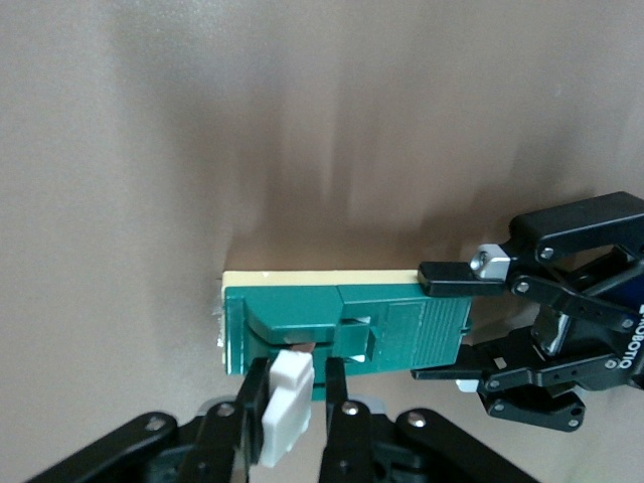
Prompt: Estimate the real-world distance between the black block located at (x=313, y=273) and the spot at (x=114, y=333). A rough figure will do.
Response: I don't see any black block in this image.

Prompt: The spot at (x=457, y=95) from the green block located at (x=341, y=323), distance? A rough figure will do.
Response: About 116 millimetres, straight-line.

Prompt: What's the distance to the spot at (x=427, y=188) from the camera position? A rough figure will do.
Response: Estimated at 192 millimetres.

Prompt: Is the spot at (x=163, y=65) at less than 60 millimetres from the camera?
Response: No

